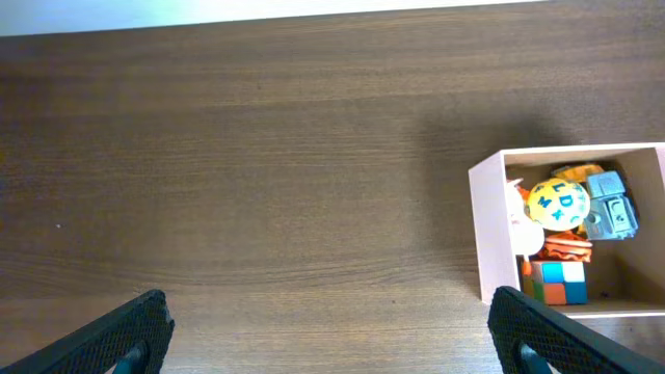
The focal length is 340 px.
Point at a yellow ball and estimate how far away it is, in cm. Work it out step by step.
Location: (559, 202)
Endpoints: (558, 179), (558, 230)
Size in the image = 230 - 179 = 51 px
Actual size ~ 6.2 cm
Depth = focal length * actual size / size in the image = 340 * 6.2 / 51 = 41.3 cm
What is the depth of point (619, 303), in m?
0.401
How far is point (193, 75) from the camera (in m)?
0.536
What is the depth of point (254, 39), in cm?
54.3
